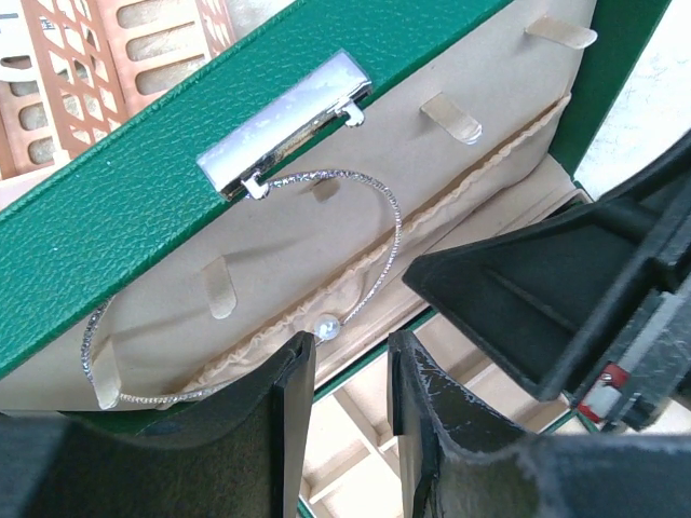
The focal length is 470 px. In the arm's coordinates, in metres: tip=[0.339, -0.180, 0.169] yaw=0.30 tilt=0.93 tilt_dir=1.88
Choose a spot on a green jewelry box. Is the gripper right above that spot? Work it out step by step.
Green jewelry box: at (19, 281)
Going straight down, the gripper lands at: (367, 329)
Error right in the image ≈ -0.063 m
Error up in the image ≈ 0.015 m
Image right, in the arm's axes = (cos(yaw), sin(yaw)) = (cos(0.30), sin(0.30)) = (0.955, 0.296)
Image up, in the arm's axes = (-sin(yaw), cos(yaw)) = (-0.296, 0.955)
Move = error right × image right + error up × image up = -0.063 × (0.955, 0.296) + 0.015 × (-0.296, 0.955) = (-0.065, -0.004) m
Goal = tip + move = (0.339, -0.180) + (-0.065, -0.004) = (0.274, -0.184) m
Length of the move = √((-0.065)² + (-0.004)²) = 0.065 m
Lined up (within 0.02 m)? 0.065 ≥ 0.02, so no
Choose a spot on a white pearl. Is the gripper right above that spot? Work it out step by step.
White pearl: at (328, 323)
Going straight down, the gripper lands at: (367, 329)
Error right in the image ≈ -0.017 m
Error up in the image ≈ 0.004 m
Image right, in the arm's axes = (cos(yaw), sin(yaw)) = (cos(0.30), sin(0.30)) = (0.955, 0.296)
Image up, in the arm's axes = (-sin(yaw), cos(yaw)) = (-0.296, 0.955)
Move = error right × image right + error up × image up = -0.017 × (0.955, 0.296) + 0.004 × (-0.296, 0.955) = (-0.017, -0.001) m
Goal = tip + move = (0.339, -0.180) + (-0.017, -0.001) = (0.322, -0.181) m
Length of the move = √((-0.017)² + (-0.001)²) = 0.017 m
Lined up (within 0.02 m)? 0.017 < 0.02, so yes
